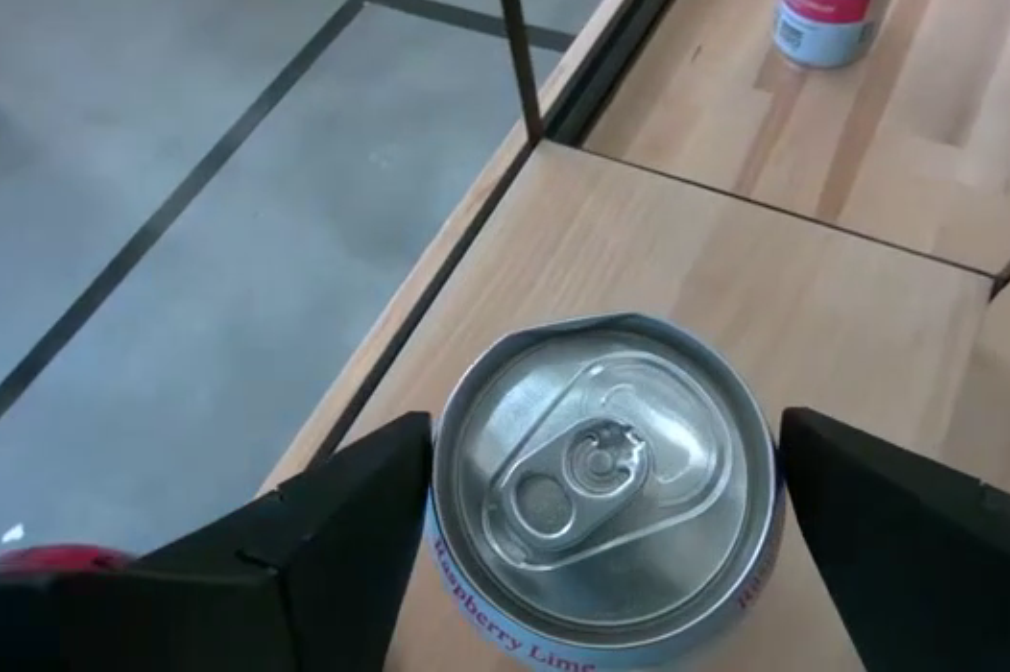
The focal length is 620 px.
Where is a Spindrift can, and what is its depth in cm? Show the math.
Position in the image: (603, 507)
Edge pixels: (429, 511), (779, 476)
Apparent size = √((779 − 429)² + (511 − 476)²) = 352 px
True size ≈ 5.7 cm
Depth = focal length × true size ÷ apparent size = 620 × 5.7 ÷ 352 = 10.0 cm
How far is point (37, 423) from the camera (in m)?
1.32
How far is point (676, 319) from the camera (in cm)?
24.2
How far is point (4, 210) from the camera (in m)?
1.66
